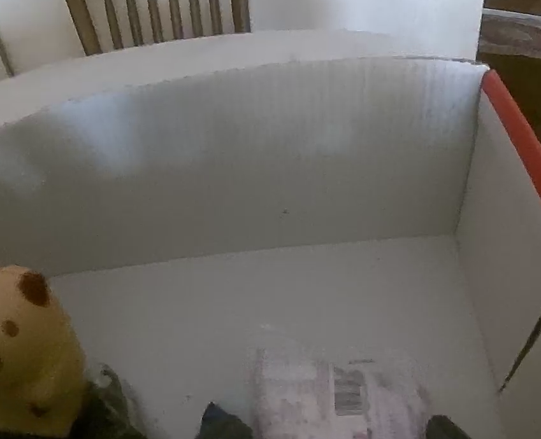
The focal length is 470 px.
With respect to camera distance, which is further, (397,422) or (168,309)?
(168,309)

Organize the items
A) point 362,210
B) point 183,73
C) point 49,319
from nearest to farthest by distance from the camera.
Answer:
point 49,319
point 362,210
point 183,73

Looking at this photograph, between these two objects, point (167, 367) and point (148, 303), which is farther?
point (148, 303)

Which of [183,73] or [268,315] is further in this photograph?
[183,73]

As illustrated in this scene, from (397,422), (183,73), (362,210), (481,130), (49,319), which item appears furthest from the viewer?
(183,73)

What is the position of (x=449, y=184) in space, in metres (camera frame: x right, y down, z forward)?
(0.089, -0.020, 0.227)

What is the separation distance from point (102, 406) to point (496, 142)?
0.198 metres

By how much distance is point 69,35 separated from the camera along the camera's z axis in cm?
115.3

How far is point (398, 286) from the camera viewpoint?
23.4cm

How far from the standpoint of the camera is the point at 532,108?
1.722m

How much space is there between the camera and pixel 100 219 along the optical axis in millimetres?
245

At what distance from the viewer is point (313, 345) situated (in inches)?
8.53

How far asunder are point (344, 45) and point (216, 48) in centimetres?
13.2

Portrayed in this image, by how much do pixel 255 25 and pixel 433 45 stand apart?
44.7 cm

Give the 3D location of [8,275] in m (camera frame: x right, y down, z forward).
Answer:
(-0.091, 0.015, 0.146)

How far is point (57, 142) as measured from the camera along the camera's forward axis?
211mm

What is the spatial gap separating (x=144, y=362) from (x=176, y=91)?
12.9 cm

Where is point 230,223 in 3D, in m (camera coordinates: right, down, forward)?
(-0.021, 0.002, 0.250)

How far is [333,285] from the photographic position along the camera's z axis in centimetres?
24.0

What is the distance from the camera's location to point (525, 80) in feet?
6.178

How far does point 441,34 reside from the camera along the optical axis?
3.582ft

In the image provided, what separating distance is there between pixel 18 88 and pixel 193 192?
0.426 m
